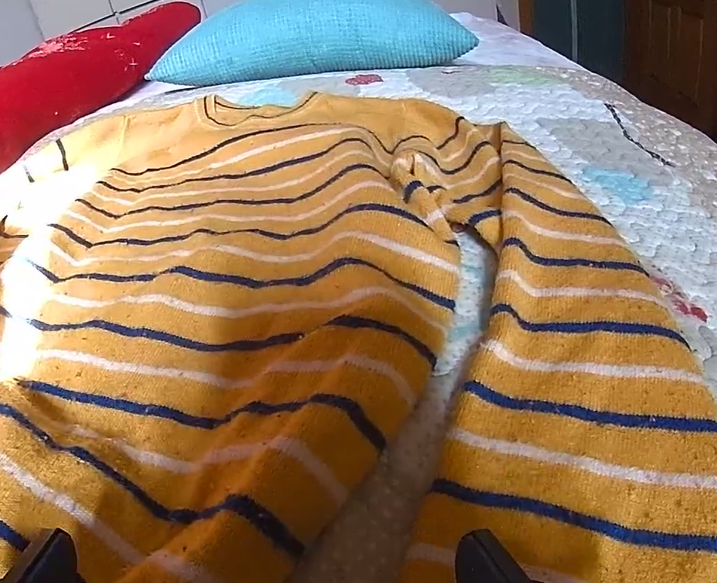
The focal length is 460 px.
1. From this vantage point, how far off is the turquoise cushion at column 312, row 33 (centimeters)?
54 centimeters
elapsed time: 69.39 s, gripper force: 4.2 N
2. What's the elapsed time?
The elapsed time is 69.39 s.
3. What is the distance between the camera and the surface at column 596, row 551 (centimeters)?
11 centimeters
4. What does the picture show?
A striped mustard-yellow sweater is laid out on a bed with a patterned cover, with a red cushion and a turquoise cushion behind it.
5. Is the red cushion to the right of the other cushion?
No, it's on the left.
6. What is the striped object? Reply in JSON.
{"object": "sweater"}
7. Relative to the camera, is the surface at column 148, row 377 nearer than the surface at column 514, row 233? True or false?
True
